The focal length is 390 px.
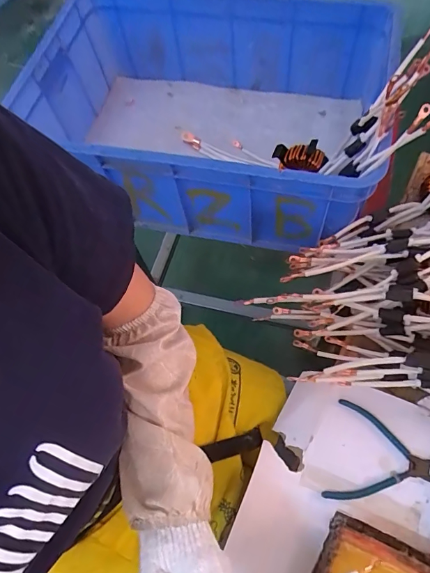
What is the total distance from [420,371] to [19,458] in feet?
1.299

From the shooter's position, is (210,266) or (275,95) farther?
(210,266)

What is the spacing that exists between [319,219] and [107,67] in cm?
62.5

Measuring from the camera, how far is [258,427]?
546mm

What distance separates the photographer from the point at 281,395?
1.883 ft

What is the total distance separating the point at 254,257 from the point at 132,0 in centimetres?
92.8

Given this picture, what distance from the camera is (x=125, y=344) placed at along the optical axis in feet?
1.247

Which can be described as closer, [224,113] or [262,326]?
[224,113]

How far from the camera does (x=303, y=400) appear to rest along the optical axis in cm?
53.3

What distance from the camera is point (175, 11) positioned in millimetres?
842

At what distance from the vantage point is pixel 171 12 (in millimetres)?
846

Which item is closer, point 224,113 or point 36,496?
point 36,496

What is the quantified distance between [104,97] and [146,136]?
13.8cm

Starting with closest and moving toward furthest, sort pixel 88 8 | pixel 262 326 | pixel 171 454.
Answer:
pixel 171 454 < pixel 88 8 < pixel 262 326

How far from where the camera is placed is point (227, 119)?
0.901 m

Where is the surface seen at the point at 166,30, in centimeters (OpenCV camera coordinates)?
(-10.1, -54.6, 88.2)

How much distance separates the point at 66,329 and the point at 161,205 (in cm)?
49.7

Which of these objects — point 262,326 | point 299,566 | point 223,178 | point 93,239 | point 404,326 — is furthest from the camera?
point 262,326

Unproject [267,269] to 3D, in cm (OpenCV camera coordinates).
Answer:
(21.2, -6.5, 158.1)

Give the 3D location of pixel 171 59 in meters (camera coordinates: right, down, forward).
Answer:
(-0.097, -0.509, 0.924)

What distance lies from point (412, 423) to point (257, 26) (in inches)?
30.73

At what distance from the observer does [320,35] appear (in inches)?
29.44

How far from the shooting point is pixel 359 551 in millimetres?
388
